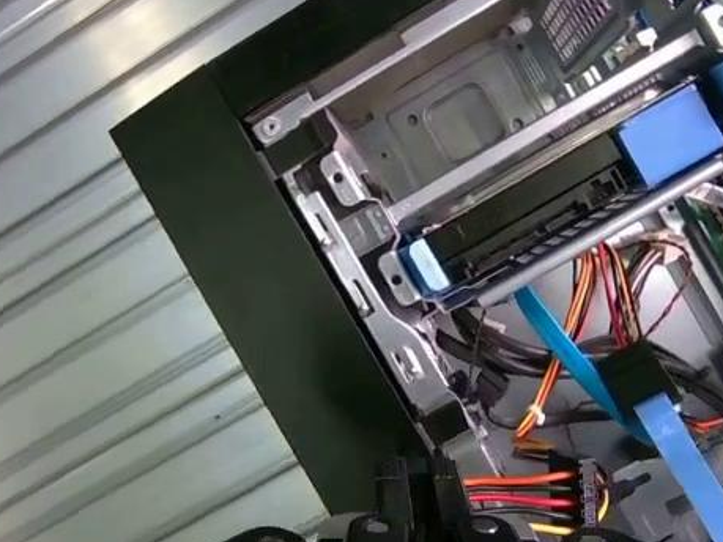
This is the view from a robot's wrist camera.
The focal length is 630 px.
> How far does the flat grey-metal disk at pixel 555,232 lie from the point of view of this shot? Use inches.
The depth is 8.1 in.
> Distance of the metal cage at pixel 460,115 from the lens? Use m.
I'd estimate 0.341 m.
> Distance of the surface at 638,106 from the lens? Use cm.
It's about 18.9 cm away.
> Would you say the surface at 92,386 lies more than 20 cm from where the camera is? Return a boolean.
true
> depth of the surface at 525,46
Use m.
Around 0.334 m.
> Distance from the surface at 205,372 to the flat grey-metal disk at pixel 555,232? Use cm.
roughly 24.3 cm
